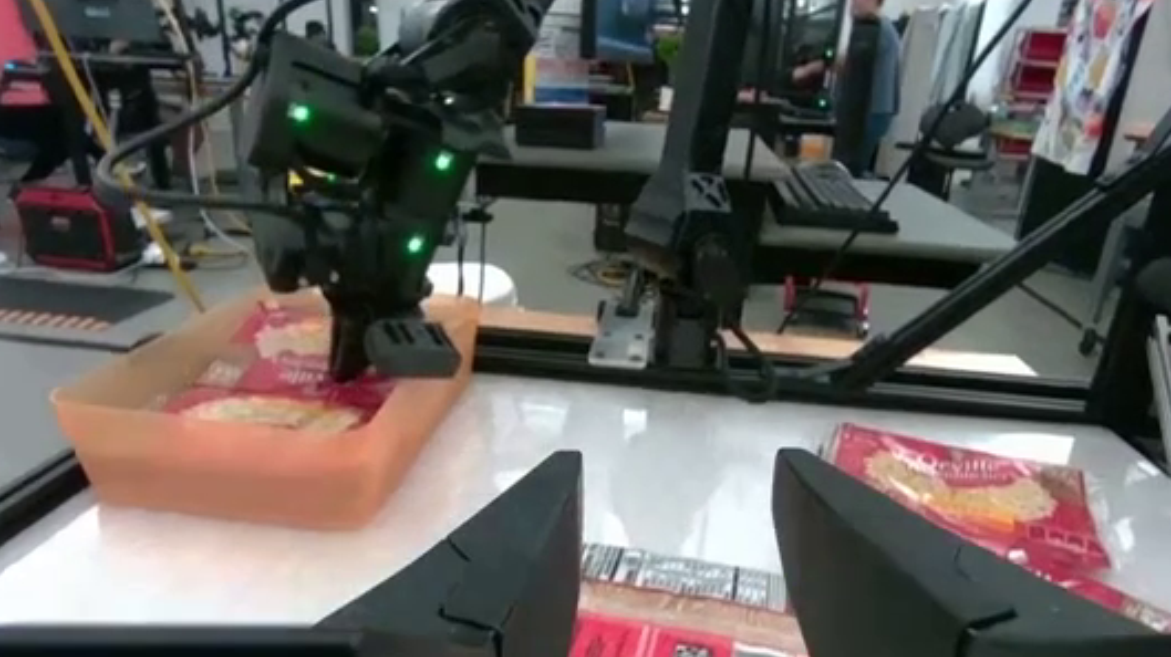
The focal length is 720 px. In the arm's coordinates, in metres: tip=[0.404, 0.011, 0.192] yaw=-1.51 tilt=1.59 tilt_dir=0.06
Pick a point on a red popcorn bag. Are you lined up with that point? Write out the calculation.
Red popcorn bag: at (1012, 503)
Going straight down, the gripper lands: below the image
Offset right in the image ~ 0.250 m
Offset up in the image ~ 0.297 m
Image right, in the arm's axes = (cos(yaw), sin(yaw)) = (cos(-1.51), sin(-1.51)) = (0.061, -0.998)
Image up, in the arm's axes = (-sin(yaw), cos(yaw)) = (0.998, 0.061)
Move = offset right * image right + offset up * image up = 0.250 * (0.061, -0.998) + 0.297 * (0.998, 0.061) = (0.312, -0.231) m
New position = tip + move = (0.404, 0.011) + (0.312, -0.231) = (0.716, -0.220) m
Distance to move = sqrt(0.312**2 + (-0.231)**2) = 0.388 m
Lined up (within 0.02 m)? 0.388 >= 0.02, so no
